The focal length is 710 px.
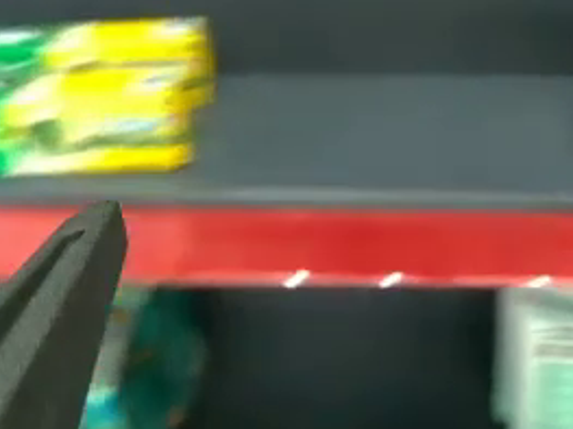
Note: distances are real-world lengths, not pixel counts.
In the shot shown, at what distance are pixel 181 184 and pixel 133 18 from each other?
8.54 inches

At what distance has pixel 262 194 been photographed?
375 mm

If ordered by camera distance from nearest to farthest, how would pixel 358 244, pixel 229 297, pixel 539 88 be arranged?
pixel 358 244 → pixel 539 88 → pixel 229 297

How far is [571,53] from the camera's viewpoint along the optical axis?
1.585 ft

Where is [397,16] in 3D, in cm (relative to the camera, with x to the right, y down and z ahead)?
(8.6, -14.8, 53.8)

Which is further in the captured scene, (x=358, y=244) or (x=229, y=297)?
(x=229, y=297)

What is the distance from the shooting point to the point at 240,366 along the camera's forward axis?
0.790m

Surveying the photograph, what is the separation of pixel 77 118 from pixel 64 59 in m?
0.058

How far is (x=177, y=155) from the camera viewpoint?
394 millimetres

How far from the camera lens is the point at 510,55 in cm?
48.4

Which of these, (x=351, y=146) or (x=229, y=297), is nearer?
(x=351, y=146)

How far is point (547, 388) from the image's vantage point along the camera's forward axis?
25.46 inches

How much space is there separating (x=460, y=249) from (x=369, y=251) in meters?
0.048

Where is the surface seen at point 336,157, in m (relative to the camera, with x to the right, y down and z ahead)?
(0.030, -0.031, 0.400)

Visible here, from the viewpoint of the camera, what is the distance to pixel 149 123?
384 millimetres

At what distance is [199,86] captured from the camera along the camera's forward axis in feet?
1.446

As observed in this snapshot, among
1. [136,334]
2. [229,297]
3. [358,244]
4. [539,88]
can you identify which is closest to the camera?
[358,244]

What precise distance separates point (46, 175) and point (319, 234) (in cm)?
15.5

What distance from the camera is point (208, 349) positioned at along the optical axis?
81.0 centimetres

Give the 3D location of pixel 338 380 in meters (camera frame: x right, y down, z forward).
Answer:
(0.061, 0.182, 0.770)

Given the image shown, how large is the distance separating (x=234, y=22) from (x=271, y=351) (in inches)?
15.63

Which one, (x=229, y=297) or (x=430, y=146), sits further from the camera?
(x=229, y=297)

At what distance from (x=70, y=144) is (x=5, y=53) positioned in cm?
8.0
